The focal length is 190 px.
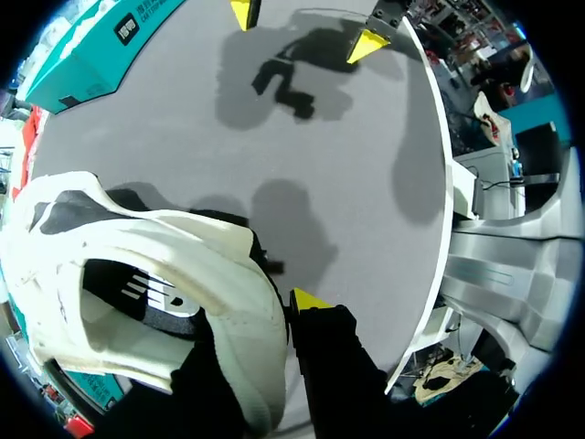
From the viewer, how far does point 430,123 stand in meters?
0.261

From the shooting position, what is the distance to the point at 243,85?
0.211 m

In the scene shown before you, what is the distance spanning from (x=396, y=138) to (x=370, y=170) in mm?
81

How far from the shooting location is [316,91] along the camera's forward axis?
0.225 metres

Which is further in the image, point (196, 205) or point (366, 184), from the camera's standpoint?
point (366, 184)

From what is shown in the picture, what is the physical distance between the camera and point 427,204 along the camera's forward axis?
0.852ft

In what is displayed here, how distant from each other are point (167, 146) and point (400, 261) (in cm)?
36.5

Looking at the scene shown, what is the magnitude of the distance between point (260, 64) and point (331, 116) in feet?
0.430

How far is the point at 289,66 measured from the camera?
21.8 centimetres

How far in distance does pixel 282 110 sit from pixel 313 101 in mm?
47

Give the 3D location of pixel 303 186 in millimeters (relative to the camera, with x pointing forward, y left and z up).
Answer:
(227, -20, 39)

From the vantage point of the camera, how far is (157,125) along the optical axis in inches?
7.70

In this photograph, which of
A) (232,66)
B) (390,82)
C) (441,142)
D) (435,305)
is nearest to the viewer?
(232,66)

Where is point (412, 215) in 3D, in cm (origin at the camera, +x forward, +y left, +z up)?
(25.4, -19.7, 0.5)

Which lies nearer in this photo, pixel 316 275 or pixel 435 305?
pixel 316 275

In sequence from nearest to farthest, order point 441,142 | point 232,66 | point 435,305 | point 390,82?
1. point 232,66
2. point 390,82
3. point 441,142
4. point 435,305

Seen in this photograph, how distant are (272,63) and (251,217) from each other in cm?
22.5

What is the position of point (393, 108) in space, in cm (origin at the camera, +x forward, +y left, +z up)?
(24.6, -17.8, 18.2)

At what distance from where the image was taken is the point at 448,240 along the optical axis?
11.02 inches

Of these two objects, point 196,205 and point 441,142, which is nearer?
point 196,205

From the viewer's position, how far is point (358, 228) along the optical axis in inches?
9.45

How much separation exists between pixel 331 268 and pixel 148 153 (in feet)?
0.929

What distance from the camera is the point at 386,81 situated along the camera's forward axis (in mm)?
243
